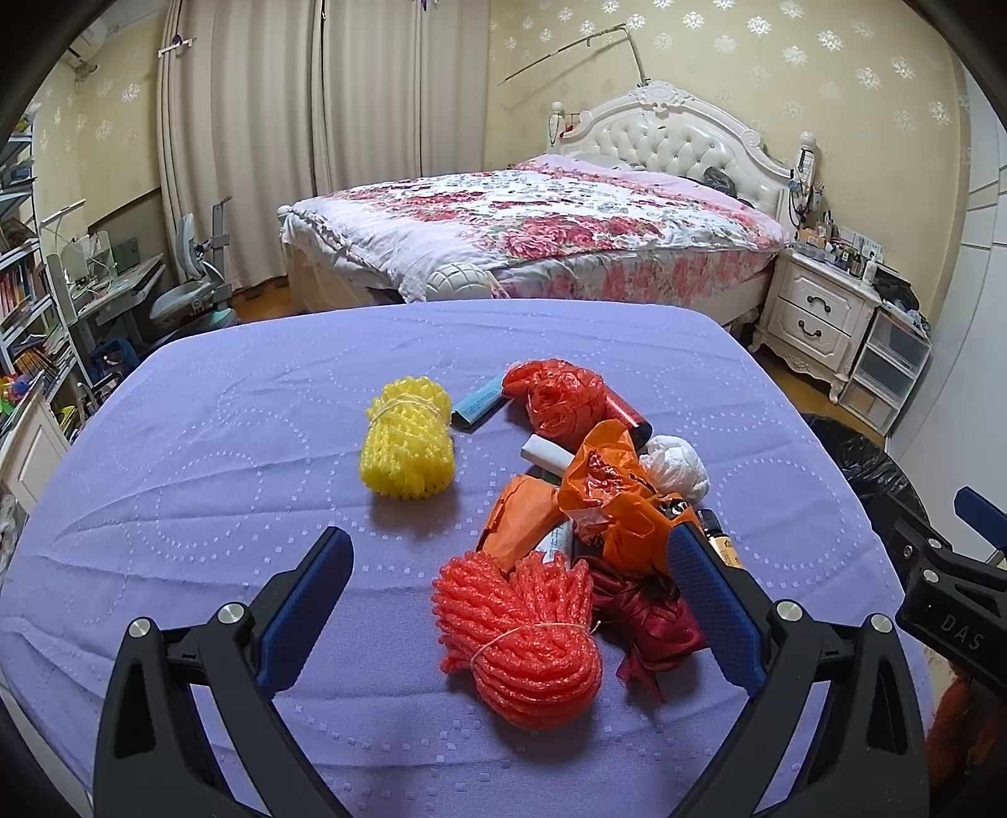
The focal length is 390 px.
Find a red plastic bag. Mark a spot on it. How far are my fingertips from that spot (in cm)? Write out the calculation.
Where the fingertips would meet: at (508, 523), depth ~ 13.1 cm
Red plastic bag: at (557, 400), depth ~ 22.1 cm
Ahead = object depth - fingertip depth = 22.1 - 13.1 = 9.0 cm
Right of the fingertips ~ 2.8 cm
Down from the fingertips ~ -4.8 cm
Distance = sqrt(ahead**2 + right**2 + down**2) = sqrt(9.0**2 + 2.8**2 + (-4.8)**2) = 10.6 cm
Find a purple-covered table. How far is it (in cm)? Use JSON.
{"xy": [189, 479], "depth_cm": 20.7}
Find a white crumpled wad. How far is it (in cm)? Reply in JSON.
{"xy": [677, 466], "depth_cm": 17.8}
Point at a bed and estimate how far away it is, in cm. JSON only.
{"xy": [535, 233], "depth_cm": 64.1}
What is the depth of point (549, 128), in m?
2.267
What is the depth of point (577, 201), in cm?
101.8
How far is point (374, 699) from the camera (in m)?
0.124
